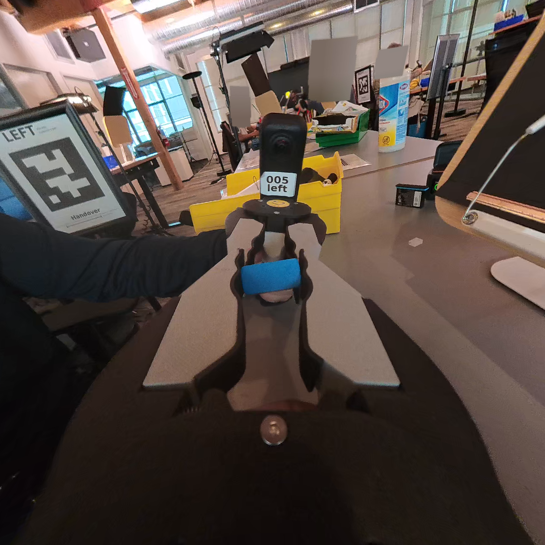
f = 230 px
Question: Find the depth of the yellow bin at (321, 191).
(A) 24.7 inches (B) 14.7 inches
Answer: B

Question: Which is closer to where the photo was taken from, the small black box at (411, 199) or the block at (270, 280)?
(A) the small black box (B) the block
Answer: B

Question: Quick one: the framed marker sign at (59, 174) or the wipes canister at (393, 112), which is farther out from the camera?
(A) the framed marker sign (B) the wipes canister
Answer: B

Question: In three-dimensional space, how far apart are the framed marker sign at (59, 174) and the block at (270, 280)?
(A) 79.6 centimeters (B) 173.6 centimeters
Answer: A

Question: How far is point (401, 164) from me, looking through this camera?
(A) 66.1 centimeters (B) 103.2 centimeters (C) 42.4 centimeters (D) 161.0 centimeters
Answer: A

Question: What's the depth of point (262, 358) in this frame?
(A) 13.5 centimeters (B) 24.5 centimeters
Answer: B

